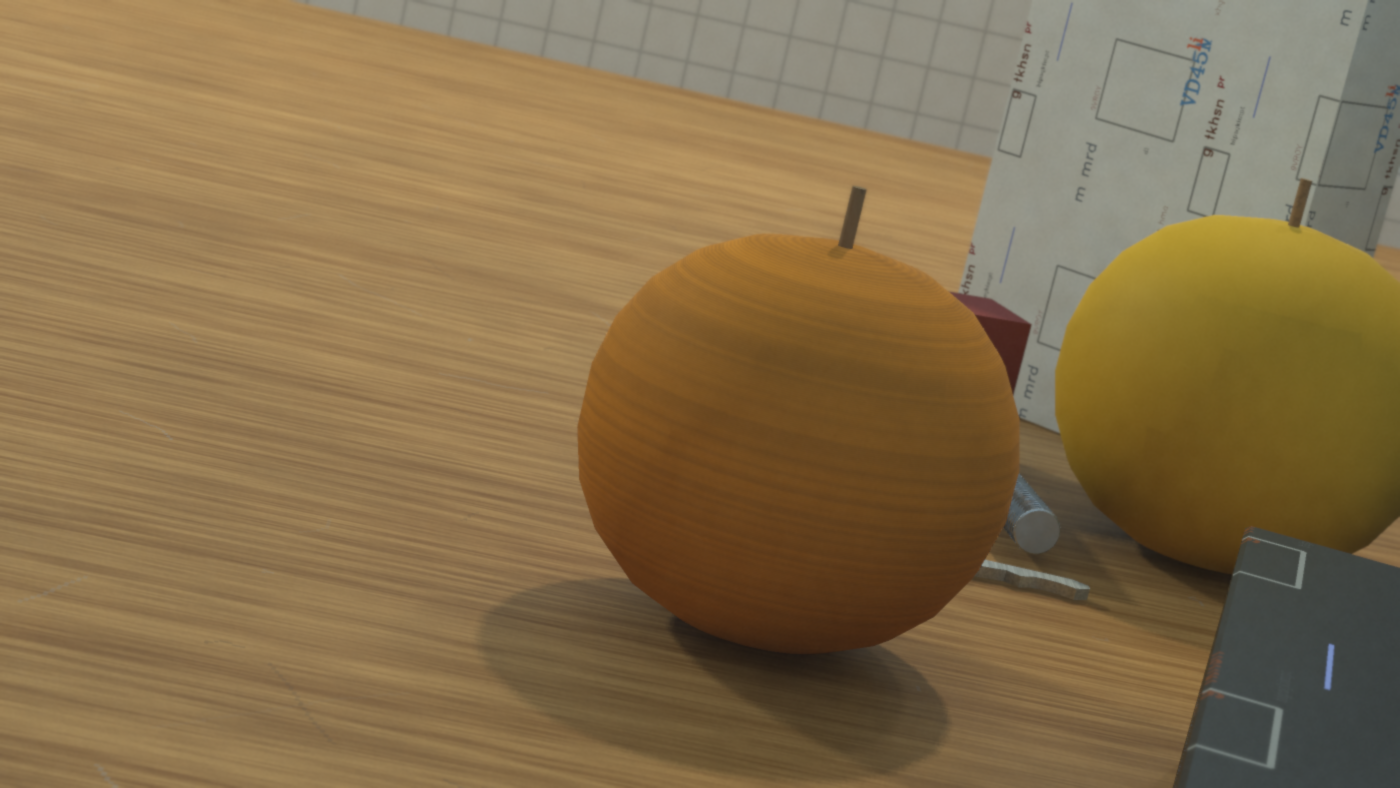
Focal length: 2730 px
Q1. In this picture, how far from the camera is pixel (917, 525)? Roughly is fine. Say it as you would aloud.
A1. Four hundred thirty-two millimetres

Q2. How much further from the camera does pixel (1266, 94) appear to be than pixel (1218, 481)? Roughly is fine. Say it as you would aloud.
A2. Ninety-seven millimetres

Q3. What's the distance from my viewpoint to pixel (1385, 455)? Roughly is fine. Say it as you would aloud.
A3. Five hundred fifty-five millimetres

